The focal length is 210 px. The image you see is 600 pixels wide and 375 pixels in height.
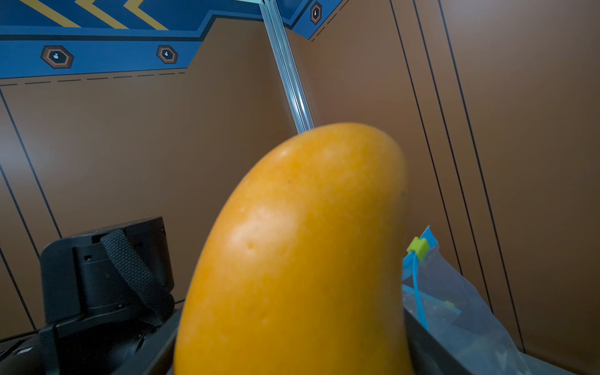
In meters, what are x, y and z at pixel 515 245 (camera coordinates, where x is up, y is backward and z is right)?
(-0.104, -0.378, 0.400)

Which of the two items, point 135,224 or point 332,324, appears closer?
point 332,324

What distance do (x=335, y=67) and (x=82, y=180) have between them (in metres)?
0.62

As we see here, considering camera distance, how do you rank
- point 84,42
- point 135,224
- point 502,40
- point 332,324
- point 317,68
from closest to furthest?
1. point 332,324
2. point 135,224
3. point 502,40
4. point 84,42
5. point 317,68

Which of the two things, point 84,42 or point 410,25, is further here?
point 84,42

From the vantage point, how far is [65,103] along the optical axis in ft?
1.36

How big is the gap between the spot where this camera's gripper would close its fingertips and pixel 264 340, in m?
0.05

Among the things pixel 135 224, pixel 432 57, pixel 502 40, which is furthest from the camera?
pixel 432 57

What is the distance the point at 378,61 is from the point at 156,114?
1.725ft

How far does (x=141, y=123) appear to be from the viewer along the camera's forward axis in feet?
1.57

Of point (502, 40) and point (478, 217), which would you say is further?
point (478, 217)

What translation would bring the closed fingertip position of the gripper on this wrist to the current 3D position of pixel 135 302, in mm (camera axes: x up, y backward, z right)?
(-30, -58, -116)

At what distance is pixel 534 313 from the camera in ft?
1.27

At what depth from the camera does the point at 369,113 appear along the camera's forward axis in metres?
0.53

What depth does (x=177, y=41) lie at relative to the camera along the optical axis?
1.756ft

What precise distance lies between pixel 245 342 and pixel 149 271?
5.91 inches

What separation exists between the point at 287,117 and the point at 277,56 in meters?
0.18

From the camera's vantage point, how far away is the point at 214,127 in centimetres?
56.5

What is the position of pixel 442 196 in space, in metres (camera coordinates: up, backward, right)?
(-0.027, -0.450, 0.320)

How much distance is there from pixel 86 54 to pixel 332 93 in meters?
0.57

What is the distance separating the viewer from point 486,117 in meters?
0.36

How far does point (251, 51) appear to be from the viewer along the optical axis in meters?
0.65

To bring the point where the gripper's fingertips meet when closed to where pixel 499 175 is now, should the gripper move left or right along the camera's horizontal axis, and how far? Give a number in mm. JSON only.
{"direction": "right", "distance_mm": 359}

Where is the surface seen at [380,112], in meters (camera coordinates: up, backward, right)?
(0.159, -0.506, 0.208)

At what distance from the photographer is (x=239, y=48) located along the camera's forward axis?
62.6cm

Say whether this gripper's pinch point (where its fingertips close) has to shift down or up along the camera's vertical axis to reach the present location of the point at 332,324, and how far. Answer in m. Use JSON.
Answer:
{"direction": "up", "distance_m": 0.021}

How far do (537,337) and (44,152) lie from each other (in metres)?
0.98
